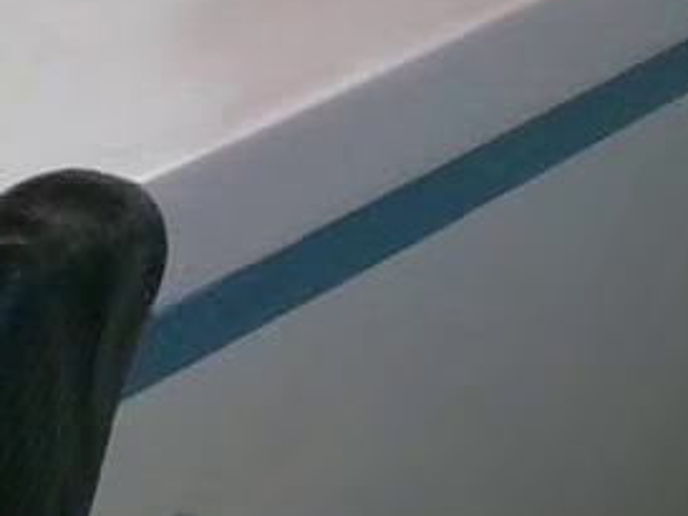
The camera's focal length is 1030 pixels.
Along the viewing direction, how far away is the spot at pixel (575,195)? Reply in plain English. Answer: 305 millimetres from the camera.
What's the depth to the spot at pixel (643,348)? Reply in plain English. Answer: Roughly 387 millimetres.
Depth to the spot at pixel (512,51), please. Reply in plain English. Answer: It's 236 millimetres away.
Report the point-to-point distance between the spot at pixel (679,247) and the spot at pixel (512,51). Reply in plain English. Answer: It's about 152 millimetres.
